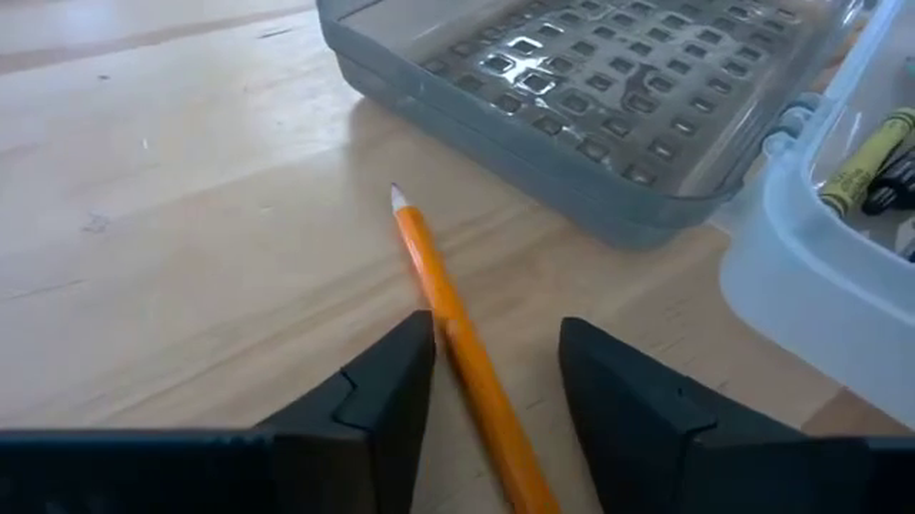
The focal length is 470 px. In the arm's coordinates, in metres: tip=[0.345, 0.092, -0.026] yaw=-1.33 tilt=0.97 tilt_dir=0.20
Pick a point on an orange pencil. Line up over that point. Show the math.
Orange pencil: pixel (465, 356)
Going straight down, the gripper lands at: (503, 342)
Offset right in the image ≈ -0.010 m
Offset up in the image ≈ -0.016 m
Image right, in the arm's axes = (cos(yaw), sin(yaw)) = (cos(-1.33), sin(-1.33)) = (0.238, -0.971)
Image up, in the arm's axes = (-sin(yaw), cos(yaw)) = (0.971, 0.238)
Move = offset right × image right + offset up × image up = -0.010 × (0.238, -0.971) + (-0.016) × (0.971, 0.238) = (-0.018, 0.006) m
Goal = tip + move = (0.345, 0.092) + (-0.018, 0.006) = (0.327, 0.098) m
Distance to move = √((-0.018)² + 0.006²) = 0.019 m
Already lined up (within 0.02 m)? 0.019 < 0.02, so yes
